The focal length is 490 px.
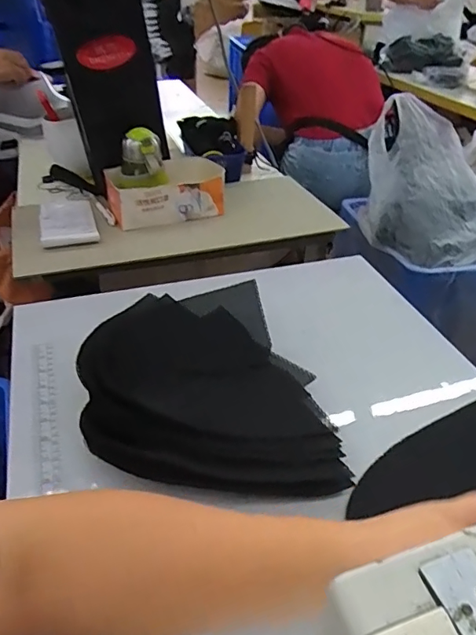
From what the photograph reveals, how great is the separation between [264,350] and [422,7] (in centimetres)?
220.0

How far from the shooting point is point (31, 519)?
0.933 ft

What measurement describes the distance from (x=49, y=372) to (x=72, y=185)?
0.459m

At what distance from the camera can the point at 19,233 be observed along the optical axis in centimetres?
78.0

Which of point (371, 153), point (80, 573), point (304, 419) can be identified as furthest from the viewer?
point (371, 153)

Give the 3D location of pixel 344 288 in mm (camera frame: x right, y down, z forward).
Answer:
(173, -48, 791)

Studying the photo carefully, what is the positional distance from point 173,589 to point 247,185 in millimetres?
820

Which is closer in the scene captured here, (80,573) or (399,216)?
(80,573)

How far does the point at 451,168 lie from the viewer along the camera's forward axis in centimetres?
117.3

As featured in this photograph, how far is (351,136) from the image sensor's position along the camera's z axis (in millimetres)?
1411

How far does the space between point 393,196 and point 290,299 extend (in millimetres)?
536

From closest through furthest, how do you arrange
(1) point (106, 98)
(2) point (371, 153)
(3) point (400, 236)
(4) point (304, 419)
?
(4) point (304, 419), (1) point (106, 98), (3) point (400, 236), (2) point (371, 153)

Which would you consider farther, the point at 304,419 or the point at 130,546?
the point at 304,419

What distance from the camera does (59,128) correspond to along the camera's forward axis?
0.873 m

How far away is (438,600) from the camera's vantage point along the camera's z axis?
0.547ft

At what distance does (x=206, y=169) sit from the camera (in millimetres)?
847

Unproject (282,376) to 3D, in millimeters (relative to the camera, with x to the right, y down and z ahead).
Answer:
(46, 62, 507)

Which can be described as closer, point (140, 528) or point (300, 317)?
point (140, 528)

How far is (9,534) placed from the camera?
0.902ft

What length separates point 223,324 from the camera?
0.596 m

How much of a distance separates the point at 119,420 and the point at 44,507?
140 mm

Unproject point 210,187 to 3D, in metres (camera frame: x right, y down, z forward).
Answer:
(-0.047, -0.221, 0.828)

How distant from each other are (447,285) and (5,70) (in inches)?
43.26
